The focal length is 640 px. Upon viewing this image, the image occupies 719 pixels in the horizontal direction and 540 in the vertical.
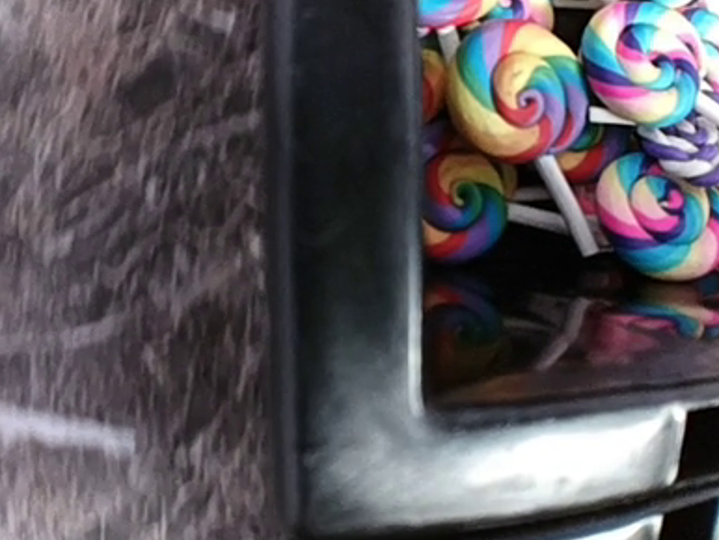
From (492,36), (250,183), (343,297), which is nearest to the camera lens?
(343,297)

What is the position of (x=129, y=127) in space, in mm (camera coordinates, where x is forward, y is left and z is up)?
(110, 42, 26)

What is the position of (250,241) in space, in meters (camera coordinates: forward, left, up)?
(0.118, 0.020, 0.005)

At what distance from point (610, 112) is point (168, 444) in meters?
0.103

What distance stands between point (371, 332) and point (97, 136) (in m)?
0.085

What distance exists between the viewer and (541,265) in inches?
4.34

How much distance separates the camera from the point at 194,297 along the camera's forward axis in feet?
0.384

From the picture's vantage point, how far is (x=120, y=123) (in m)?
0.110

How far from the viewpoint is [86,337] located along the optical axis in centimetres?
11.4

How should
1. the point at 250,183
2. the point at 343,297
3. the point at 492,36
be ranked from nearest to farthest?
1. the point at 343,297
2. the point at 492,36
3. the point at 250,183

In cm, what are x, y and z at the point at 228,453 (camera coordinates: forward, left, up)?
(12.2, 2.6, -3.7)

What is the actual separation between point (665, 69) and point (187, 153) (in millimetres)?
87

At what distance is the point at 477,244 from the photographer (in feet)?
0.345

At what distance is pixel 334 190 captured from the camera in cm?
4.6

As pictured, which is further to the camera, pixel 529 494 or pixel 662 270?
pixel 662 270

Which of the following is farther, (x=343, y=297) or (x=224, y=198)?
(x=224, y=198)

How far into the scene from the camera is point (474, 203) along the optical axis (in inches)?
4.10

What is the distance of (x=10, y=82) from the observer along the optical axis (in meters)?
0.104

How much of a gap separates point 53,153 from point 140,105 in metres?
0.019

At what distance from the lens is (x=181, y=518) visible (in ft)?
0.401

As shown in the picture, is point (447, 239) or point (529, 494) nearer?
point (529, 494)

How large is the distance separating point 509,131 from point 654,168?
0.102ft
